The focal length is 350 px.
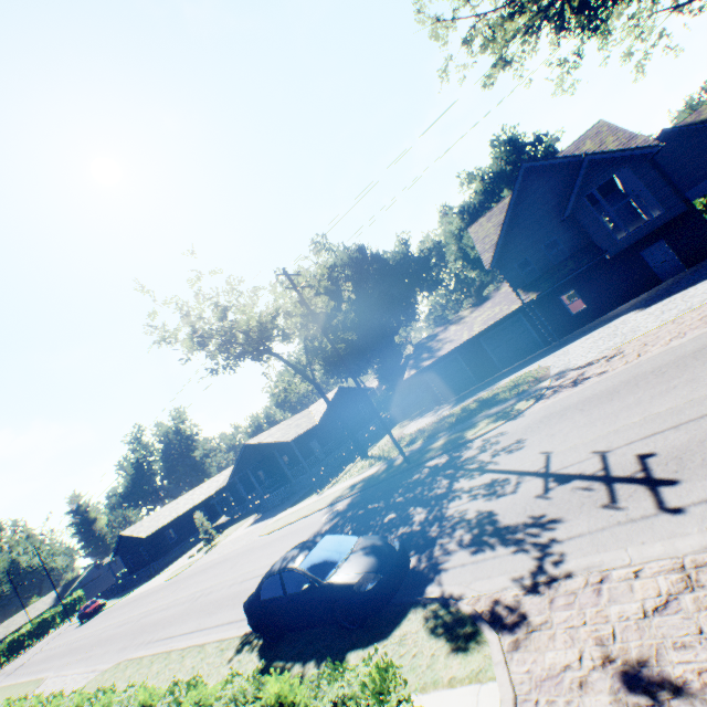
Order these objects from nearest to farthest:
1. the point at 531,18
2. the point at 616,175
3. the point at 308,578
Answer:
the point at 308,578 → the point at 531,18 → the point at 616,175

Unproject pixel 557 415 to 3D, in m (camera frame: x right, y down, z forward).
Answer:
(6.81, 2.09, 11.81)

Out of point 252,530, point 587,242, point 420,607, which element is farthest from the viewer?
point 252,530

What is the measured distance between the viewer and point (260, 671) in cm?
812

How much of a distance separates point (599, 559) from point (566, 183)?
80.1 feet

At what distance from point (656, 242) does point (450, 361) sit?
14743 mm

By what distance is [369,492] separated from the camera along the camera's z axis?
17.6 meters

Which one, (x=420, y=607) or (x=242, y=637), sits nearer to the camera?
(x=420, y=607)

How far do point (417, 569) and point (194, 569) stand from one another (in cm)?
2685

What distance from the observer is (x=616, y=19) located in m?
18.5

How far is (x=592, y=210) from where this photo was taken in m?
21.4

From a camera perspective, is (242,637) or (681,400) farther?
(242,637)

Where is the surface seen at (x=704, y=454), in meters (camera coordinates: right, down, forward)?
(6.06, 1.75, 6.11)

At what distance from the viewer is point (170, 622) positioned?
17469 millimetres

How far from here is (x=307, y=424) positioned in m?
35.6

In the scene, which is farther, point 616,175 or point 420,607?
point 616,175

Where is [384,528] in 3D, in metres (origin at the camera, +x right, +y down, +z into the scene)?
(1.06, 5.87, 11.86)

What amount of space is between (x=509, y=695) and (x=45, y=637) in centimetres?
7954

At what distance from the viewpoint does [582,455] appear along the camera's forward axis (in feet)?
27.9

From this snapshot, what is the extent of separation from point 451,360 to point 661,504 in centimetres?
2337

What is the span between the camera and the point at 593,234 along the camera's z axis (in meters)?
21.6

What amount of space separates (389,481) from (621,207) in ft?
98.4

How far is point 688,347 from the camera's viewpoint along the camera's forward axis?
10.5 metres
